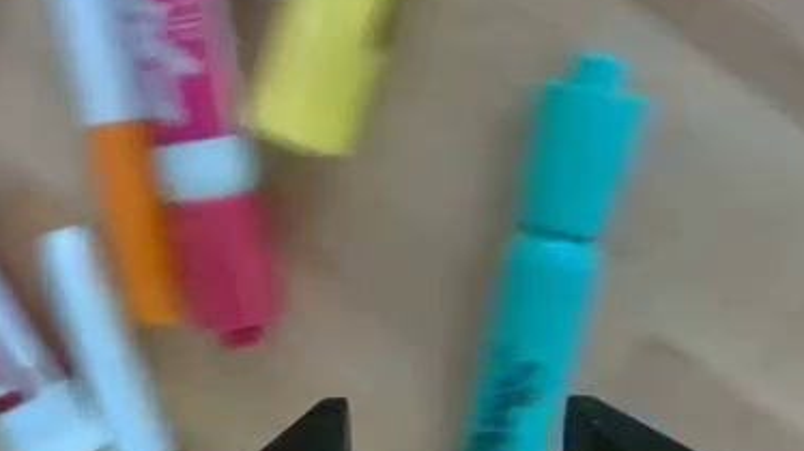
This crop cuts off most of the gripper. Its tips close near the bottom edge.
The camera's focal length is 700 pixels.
### Determine whether the teal marker at (521, 445) is positioned to the right of the gripper in the frame.
Yes

### How much should the hand move up or down, in its own frame, to line up with the teal marker at (521, 445)? [cm] Reply in plain English.
Looking through the wrist camera, the vertical separation between the gripper's forward line and the teal marker at (521, 445) is 1 cm down.

